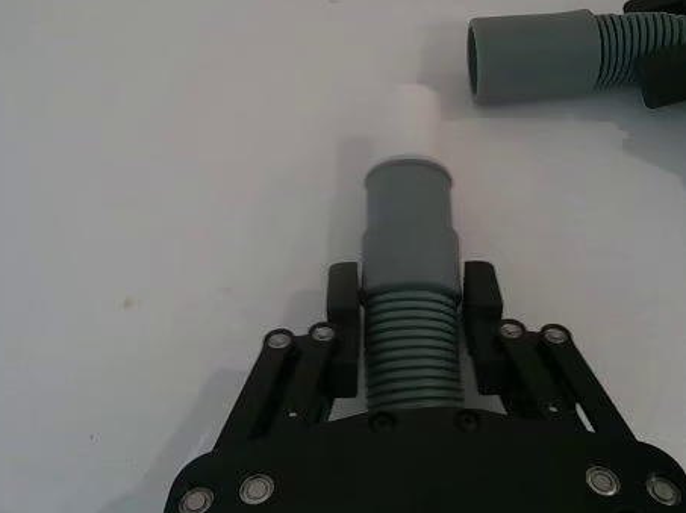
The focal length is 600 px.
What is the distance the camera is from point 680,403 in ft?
0.45

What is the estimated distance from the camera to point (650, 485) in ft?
0.29

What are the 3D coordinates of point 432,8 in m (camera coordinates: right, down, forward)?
(0.032, -0.088, 0.203)

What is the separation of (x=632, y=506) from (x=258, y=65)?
0.526 ft

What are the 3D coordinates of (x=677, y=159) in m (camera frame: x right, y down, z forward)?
(0.103, -0.030, 0.174)

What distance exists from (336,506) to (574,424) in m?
0.04

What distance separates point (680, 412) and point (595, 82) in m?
0.10

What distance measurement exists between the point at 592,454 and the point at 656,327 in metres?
0.07

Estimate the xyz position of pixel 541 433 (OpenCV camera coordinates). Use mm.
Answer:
(32, 29, 96)

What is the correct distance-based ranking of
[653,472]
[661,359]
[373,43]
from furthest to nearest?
[373,43], [661,359], [653,472]

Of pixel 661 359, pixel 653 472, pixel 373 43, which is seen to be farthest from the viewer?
pixel 373 43

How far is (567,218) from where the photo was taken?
162 mm

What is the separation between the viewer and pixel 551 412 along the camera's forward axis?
107 mm

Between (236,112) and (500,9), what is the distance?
10.1 centimetres

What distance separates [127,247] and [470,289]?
0.314 feet

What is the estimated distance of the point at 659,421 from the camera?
13.4cm

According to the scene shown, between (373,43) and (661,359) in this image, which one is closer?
(661,359)

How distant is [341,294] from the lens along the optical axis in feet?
0.45

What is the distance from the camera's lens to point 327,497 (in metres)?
0.09

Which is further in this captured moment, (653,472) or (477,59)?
(477,59)

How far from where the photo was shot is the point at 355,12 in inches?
7.93

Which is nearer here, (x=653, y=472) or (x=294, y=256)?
(x=653, y=472)

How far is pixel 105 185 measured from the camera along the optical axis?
0.588 feet
